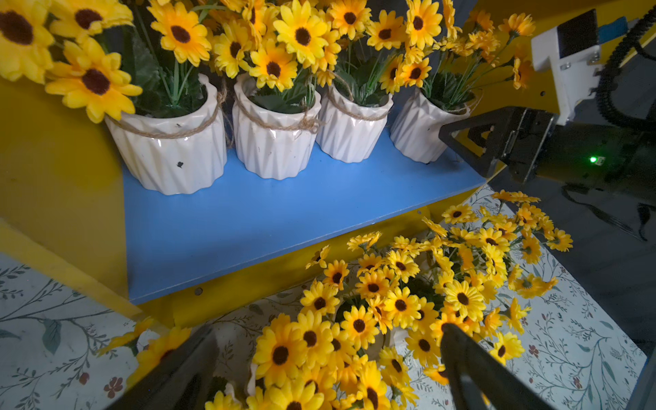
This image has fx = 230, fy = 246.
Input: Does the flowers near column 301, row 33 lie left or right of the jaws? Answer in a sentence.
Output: In this image, the flowers near column 301, row 33 sits on the gripper's left.
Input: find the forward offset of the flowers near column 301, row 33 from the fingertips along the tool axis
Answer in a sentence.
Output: In the gripper's forward direction, the gap from the tips to the flowers near column 301, row 33 measures 138 mm.
